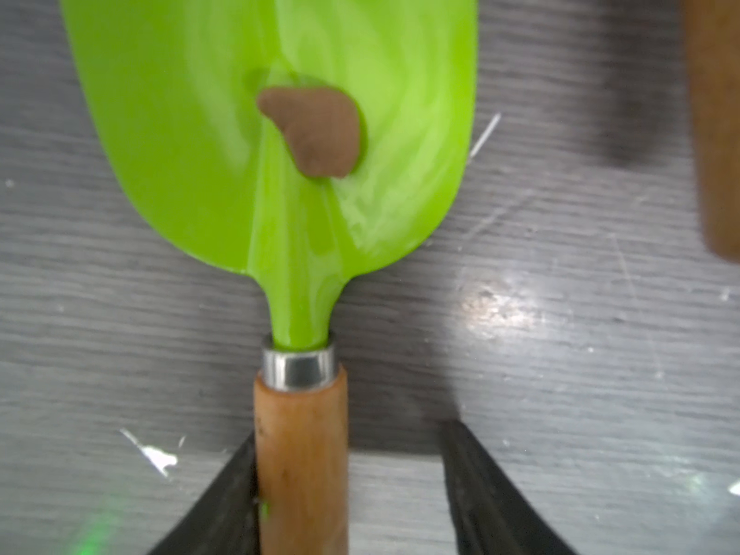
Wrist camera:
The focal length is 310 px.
How far back from the lens is the green trowel at <189, 144> in centimetres?

Close to 5.9 cm.

What's the depth to the grey table at <46, 336> in centimetres?

It's about 7.7 cm away.

Determine whether the point at <590, 132> is positioned farther from the camera than the point at <712, 387>.

Nope.

Let me know the depth of the point at <33, 407>. Answer in centimetres.

Looks like 8.5 cm.

Tell me the distance from the camera to the point at <496, 212>. Answer in centimetres.

I'd estimate 6.9 cm.

